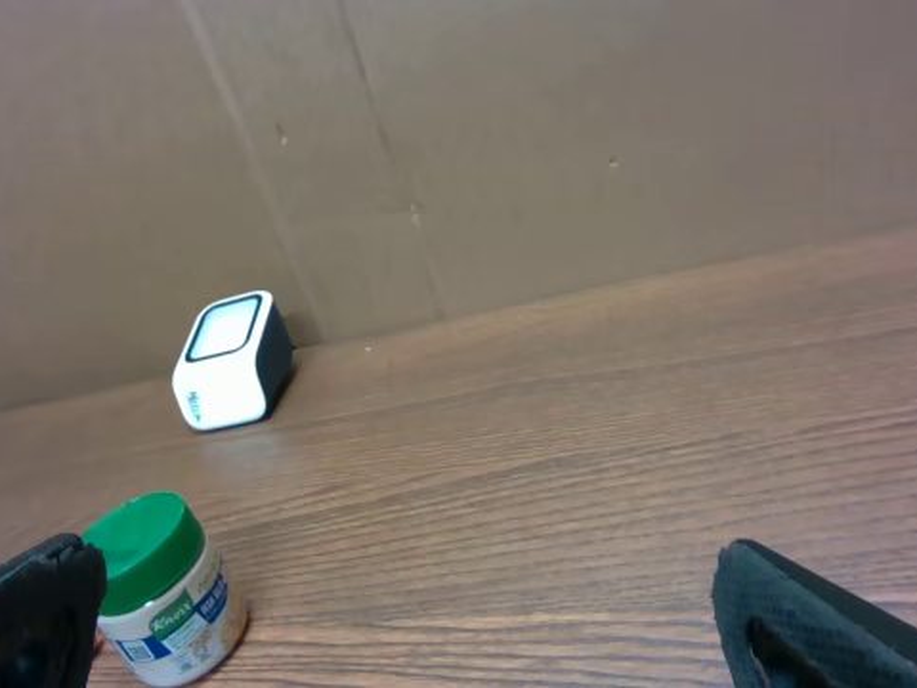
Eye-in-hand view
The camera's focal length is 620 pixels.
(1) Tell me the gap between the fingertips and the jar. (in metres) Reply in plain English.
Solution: Distance is 0.265 meters.
